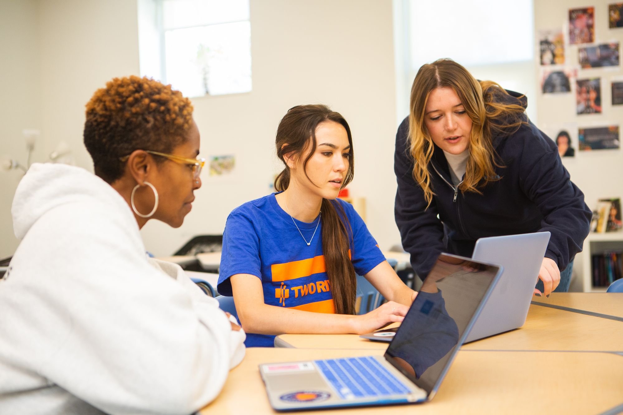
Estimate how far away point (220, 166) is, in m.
4.973
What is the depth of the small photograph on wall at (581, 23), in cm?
395.5
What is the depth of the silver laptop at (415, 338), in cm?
82.1
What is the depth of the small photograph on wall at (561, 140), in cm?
397.1
